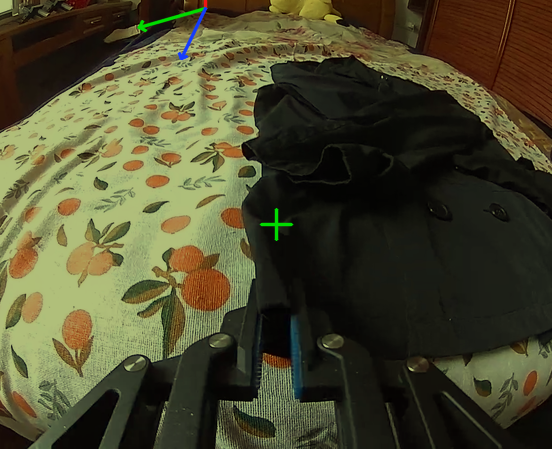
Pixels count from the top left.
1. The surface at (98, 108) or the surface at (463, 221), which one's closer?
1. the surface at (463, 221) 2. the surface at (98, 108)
1
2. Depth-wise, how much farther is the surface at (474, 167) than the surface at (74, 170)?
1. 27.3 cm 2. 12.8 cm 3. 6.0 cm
3
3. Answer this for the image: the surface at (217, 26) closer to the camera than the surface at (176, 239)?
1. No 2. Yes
1
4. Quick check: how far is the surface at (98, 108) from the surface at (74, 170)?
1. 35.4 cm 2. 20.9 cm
2
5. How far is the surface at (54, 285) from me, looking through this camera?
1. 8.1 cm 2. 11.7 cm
2
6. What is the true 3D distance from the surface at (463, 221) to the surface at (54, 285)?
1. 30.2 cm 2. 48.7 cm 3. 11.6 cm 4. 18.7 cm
1
